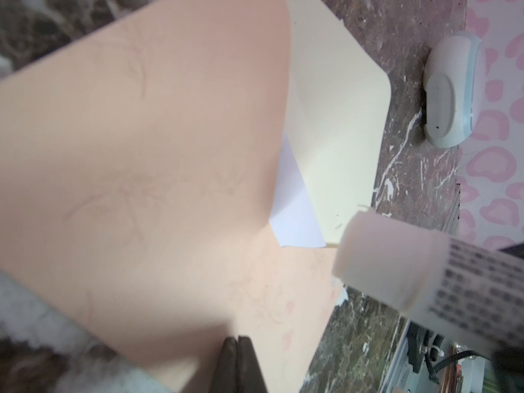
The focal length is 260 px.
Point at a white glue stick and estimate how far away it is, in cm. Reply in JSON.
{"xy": [476, 294], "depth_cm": 5.9}
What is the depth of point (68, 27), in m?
0.06
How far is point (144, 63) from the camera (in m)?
0.07
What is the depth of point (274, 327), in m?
0.12
